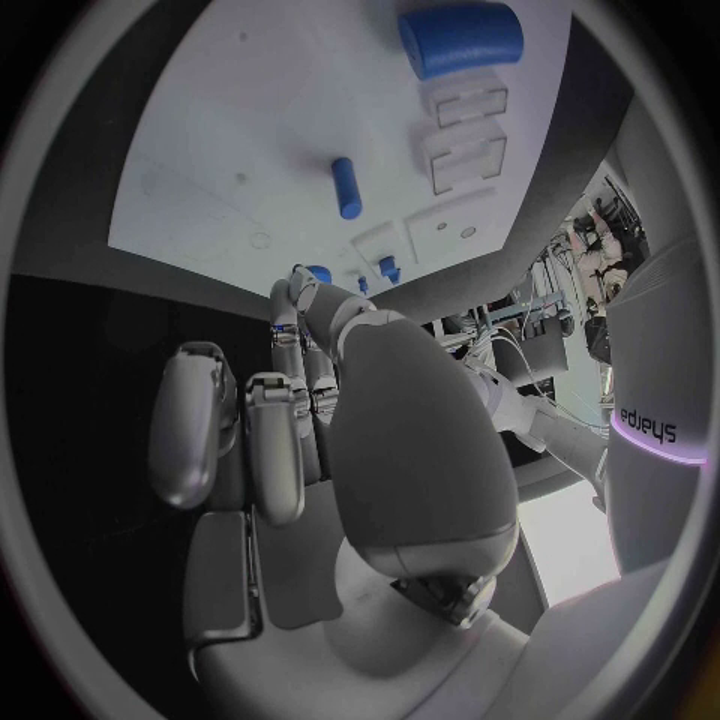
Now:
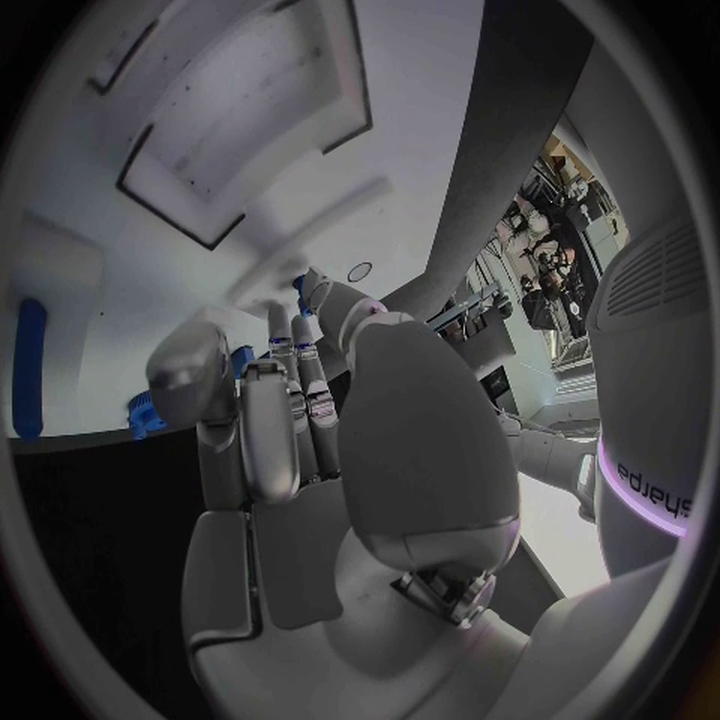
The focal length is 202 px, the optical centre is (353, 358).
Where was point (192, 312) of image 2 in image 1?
[385, 219]
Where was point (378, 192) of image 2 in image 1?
[489, 192]
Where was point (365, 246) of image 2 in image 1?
[475, 218]
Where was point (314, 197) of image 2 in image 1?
[463, 186]
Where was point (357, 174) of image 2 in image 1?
[483, 182]
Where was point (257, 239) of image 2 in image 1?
[434, 196]
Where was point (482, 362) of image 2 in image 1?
[533, 367]
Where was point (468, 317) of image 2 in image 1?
[529, 319]
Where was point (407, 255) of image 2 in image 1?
[493, 232]
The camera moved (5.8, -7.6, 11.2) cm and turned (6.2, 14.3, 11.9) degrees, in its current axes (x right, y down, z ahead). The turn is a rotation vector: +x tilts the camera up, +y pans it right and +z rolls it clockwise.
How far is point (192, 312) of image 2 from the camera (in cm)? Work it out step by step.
Same point in image 1: (385, 219)
Lens distortion: too large to triangulate
Estimated depth ~ 10.0 cm
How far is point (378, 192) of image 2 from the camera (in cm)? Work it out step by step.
Same point in image 1: (489, 192)
Lens distortion: too large to triangulate
Estimated depth ~ 10.1 cm
